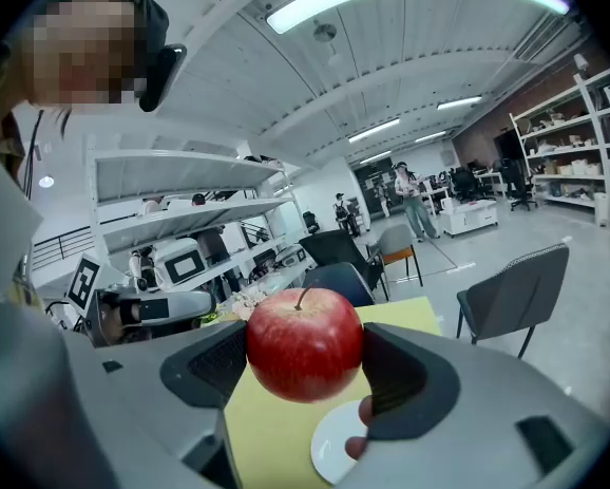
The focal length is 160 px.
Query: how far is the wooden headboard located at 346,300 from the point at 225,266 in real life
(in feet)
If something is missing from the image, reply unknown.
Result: unknown
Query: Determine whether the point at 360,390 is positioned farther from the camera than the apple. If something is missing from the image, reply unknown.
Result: yep
